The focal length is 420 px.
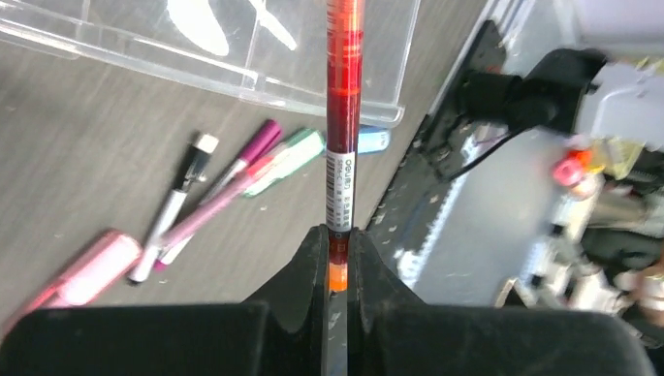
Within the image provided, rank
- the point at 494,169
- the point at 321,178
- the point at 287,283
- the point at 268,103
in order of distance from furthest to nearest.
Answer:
the point at 494,169, the point at 321,178, the point at 268,103, the point at 287,283

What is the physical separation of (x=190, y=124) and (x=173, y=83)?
0.03 m

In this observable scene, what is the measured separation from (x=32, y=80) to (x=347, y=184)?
21.2cm

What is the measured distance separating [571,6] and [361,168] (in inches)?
20.63

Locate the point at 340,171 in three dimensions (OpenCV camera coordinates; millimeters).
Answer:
(2, -5, 114)

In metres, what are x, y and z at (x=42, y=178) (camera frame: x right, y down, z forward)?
(-0.168, -0.005, 0.245)

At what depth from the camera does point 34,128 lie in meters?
0.24

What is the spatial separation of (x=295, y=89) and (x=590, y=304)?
95.8 cm

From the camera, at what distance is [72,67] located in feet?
0.79

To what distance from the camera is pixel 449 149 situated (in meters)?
0.50

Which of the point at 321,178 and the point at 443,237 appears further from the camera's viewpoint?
the point at 443,237

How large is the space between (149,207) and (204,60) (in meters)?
0.11

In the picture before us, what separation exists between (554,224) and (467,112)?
480mm

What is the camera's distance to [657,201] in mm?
2790

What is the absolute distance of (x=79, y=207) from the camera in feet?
0.86

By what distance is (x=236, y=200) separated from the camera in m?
0.34

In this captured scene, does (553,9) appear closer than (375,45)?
No

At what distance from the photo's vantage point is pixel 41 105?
236 mm

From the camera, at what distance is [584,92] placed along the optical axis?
38.2cm

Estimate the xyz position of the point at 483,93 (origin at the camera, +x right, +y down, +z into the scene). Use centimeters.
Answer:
(17.3, -10.8, 47.1)

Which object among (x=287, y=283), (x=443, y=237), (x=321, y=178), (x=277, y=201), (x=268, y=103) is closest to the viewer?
(x=287, y=283)

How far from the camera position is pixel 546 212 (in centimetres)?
79.9
